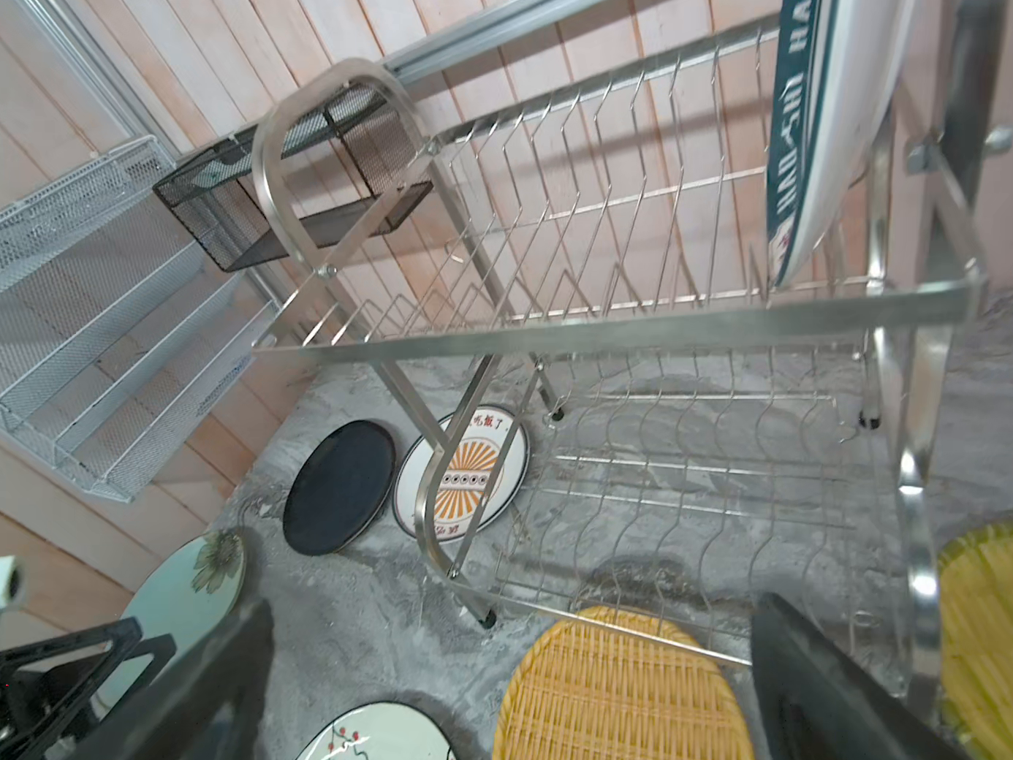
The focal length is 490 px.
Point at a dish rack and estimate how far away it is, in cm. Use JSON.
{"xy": [707, 395], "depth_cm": 53.1}
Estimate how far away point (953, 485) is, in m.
0.380
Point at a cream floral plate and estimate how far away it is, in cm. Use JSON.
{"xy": [380, 748], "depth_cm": 40.3}
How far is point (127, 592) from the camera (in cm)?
70.3
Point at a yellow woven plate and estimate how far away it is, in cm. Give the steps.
Location: (619, 712)
Edges: (501, 705), (737, 705)
Size in pixels = 737 - 501 = 236 px
True size ≈ 16.9 cm
Depth = focal length · true size / size in pixels = 490 · 16.9 / 236 = 35.1 cm
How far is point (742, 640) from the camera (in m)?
0.365
